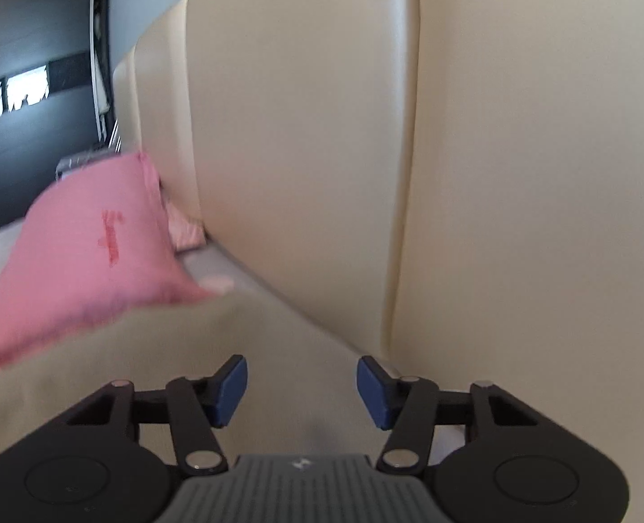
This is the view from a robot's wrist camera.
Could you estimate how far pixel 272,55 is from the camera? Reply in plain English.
Depth: 10.9 inches.

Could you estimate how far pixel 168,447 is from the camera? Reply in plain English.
Depth: 6.9 inches.

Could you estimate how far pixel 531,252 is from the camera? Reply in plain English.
Depth: 6.6 inches.

